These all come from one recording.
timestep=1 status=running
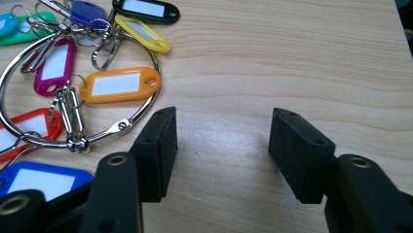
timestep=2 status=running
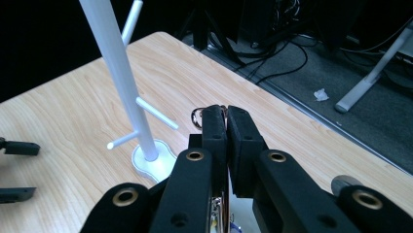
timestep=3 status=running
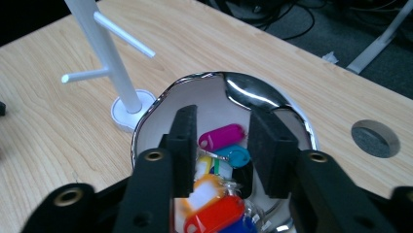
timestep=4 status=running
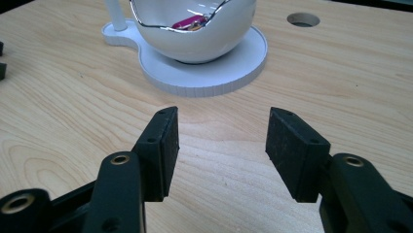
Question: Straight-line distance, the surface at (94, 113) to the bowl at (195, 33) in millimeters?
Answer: They're about 142 millimetres apart.

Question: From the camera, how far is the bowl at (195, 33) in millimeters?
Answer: Estimated at 195 millimetres.

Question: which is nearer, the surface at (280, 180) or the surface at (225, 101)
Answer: The surface at (280, 180) sits closer.

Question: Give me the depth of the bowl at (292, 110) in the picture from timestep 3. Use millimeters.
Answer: It's roughly 132 millimetres from the lens.

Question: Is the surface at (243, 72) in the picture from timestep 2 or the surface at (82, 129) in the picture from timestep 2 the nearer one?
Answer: the surface at (82, 129) in the picture from timestep 2

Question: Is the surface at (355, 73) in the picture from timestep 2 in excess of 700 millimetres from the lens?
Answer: yes

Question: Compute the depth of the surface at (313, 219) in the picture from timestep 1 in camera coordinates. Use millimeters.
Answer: Roughly 99 millimetres.

